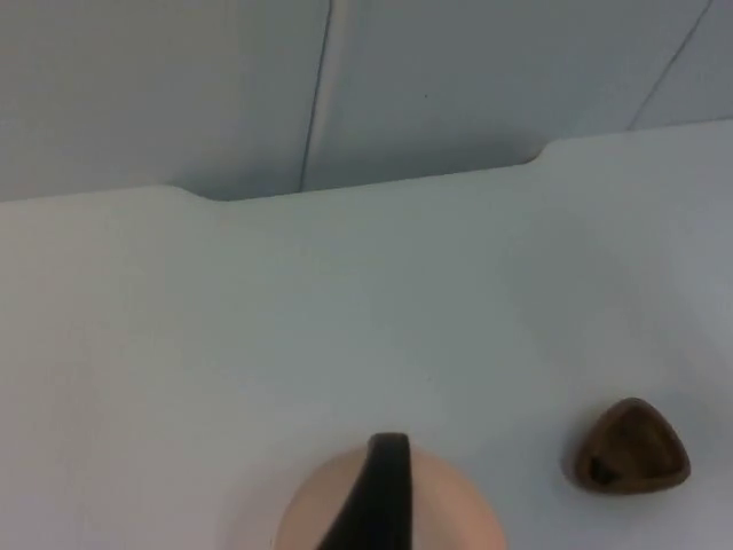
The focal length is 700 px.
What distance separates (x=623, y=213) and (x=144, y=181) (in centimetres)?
48.5

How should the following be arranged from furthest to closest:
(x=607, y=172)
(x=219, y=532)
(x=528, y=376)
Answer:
(x=607, y=172)
(x=528, y=376)
(x=219, y=532)

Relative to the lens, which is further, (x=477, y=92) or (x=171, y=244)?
(x=477, y=92)

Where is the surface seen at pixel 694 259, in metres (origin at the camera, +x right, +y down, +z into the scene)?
(0.333, -0.029, 0.728)

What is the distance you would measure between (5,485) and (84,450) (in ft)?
0.169

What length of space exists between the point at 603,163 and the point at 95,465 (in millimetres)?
603

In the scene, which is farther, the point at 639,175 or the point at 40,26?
the point at 639,175

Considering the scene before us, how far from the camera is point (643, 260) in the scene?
0.712 m

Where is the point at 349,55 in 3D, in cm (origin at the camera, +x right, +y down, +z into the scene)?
(-1.8, -19.4, 59.1)

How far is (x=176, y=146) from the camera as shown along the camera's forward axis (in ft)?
2.001

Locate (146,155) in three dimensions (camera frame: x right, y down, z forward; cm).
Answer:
(-19.3, -11.4, 60.7)

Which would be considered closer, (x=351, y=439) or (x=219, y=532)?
(x=219, y=532)

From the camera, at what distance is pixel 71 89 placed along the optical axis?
52.7 centimetres

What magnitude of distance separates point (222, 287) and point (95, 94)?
0.177m

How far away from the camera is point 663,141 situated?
2.754 ft

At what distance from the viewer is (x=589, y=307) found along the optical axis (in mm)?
660

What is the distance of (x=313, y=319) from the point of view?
59.1 cm

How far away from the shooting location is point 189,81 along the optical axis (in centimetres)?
55.7

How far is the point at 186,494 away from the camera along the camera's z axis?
486mm

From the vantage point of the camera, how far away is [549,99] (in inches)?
28.78

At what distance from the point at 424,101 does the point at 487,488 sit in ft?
1.176

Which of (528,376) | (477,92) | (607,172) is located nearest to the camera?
(528,376)

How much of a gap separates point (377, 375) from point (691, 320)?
1.054 feet
